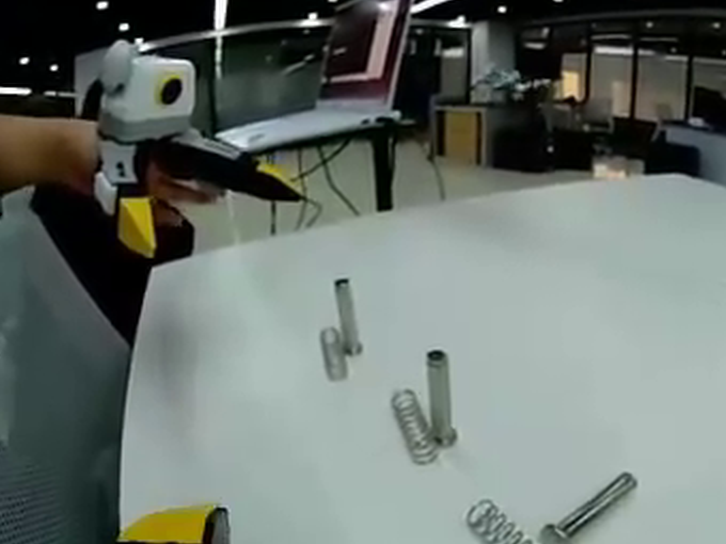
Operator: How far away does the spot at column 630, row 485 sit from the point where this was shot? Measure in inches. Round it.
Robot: About 7 in from the camera.
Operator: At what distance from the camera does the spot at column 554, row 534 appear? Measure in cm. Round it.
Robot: It's about 16 cm away.
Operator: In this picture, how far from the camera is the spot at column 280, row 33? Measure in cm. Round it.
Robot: 542 cm.
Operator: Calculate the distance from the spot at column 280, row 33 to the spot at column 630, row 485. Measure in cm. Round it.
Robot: Best guess: 634 cm.
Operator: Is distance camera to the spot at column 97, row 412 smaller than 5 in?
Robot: No
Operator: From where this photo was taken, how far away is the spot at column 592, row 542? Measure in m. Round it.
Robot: About 0.16 m from the camera.
